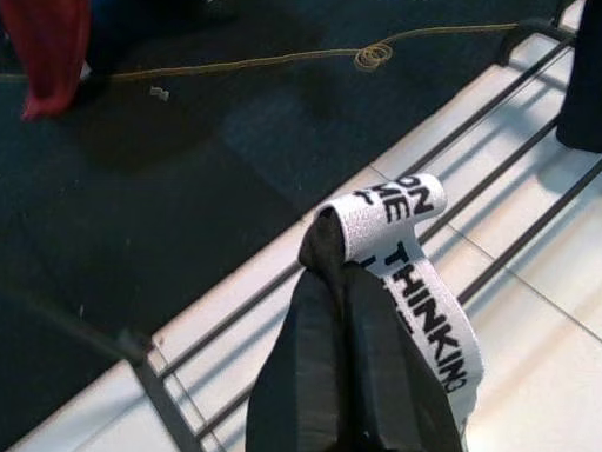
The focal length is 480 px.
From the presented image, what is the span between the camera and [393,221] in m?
0.113

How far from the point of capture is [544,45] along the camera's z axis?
1080 mm

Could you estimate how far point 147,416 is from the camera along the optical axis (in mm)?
757

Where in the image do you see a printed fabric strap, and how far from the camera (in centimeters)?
[417, 279], 12.0 centimeters

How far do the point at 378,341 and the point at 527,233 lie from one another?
796 mm

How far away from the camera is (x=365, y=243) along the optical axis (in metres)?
0.108

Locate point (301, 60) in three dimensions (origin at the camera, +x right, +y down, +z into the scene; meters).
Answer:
(0.002, -0.396, 1.141)

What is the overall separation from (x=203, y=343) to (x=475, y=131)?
668 mm

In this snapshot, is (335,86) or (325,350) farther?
(335,86)

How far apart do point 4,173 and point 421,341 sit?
4.032 ft

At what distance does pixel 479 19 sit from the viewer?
1125 millimetres

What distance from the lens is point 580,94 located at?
730mm

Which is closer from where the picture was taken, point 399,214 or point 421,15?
point 399,214

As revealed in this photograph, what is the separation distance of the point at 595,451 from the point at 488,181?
44.1cm

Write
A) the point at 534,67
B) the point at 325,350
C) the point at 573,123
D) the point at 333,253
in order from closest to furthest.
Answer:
the point at 325,350
the point at 333,253
the point at 573,123
the point at 534,67

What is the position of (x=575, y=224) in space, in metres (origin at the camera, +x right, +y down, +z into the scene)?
(0.471, -0.003, 0.817)

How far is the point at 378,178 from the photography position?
940 mm

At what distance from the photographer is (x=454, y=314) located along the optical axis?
4.80 inches
